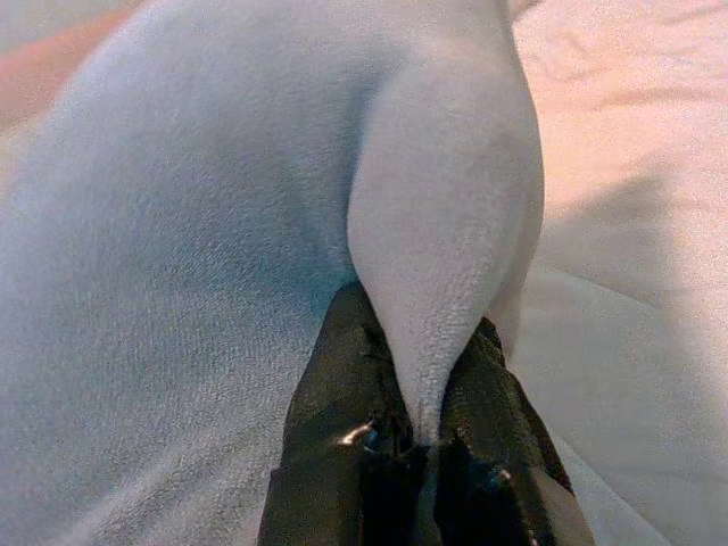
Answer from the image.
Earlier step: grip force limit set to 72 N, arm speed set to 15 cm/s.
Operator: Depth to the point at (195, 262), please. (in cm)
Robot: 8.9 centimetres
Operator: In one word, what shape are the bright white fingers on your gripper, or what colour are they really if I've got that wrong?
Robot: Black
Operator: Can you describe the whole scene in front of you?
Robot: My two dark gripper fingers are pinching a fold of soft, grey-blue fabric, which bunches up between them. The fabric fills much of the view, and a pale, slightly wrinkled sheet-like surface lies to the right. The light there shifts from a warm peach tone at the top to a cooler shadow below.
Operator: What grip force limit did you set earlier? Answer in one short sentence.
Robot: I set the grip force limit to 72 N.
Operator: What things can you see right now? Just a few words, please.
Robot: Grey-blue fabric, gripper fingers, pale sheet
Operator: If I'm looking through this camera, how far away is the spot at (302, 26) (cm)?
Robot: 9.7 centimetres
